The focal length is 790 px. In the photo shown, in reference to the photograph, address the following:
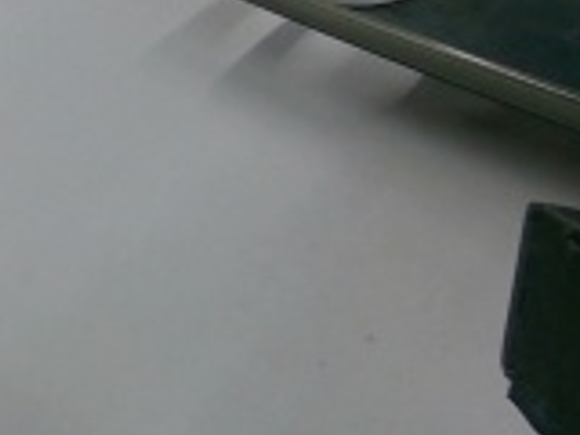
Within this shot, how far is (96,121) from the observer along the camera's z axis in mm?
271

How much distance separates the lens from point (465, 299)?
0.224 m

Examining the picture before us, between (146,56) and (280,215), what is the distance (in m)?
0.098

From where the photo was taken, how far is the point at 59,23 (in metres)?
0.313

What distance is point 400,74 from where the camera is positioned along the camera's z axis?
289mm

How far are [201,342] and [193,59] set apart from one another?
0.127 meters

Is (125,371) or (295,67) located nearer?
(125,371)

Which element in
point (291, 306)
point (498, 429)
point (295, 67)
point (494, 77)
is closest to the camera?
point (498, 429)

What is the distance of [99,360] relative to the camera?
20.4cm

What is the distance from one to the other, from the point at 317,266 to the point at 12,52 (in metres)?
0.158

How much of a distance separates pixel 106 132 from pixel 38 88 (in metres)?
0.040

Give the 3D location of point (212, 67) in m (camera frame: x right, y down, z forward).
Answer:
(-0.029, -0.056, 0.293)

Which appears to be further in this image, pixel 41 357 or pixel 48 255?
pixel 48 255

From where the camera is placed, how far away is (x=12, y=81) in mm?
286

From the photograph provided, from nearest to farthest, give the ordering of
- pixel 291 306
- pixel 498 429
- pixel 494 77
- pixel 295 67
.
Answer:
pixel 498 429
pixel 291 306
pixel 494 77
pixel 295 67

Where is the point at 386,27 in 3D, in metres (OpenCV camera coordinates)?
(0.028, -0.058, 0.250)

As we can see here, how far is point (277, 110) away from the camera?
0.905ft

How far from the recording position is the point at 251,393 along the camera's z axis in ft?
0.659

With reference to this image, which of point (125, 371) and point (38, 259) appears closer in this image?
point (125, 371)

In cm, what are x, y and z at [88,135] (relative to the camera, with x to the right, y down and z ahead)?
(-7.0, -2.8, 26.6)

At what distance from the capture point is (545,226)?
3.91 inches

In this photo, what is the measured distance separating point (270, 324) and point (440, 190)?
0.071 meters

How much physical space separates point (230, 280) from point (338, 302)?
0.030 metres
